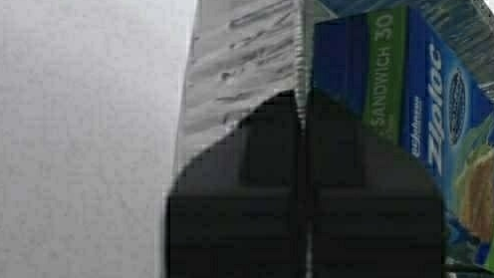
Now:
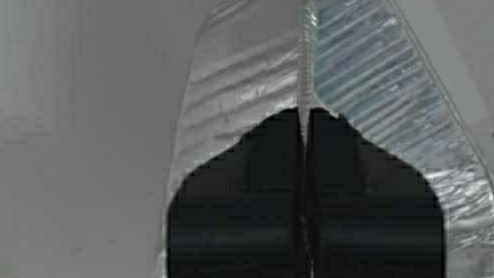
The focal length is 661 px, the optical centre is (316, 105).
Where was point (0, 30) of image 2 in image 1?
out of view
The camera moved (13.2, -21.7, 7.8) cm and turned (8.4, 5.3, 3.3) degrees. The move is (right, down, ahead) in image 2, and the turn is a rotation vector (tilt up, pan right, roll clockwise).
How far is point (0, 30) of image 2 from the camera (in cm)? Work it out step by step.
In image 1: out of view, so can't triangulate
Depth ≈ 51.3 cm
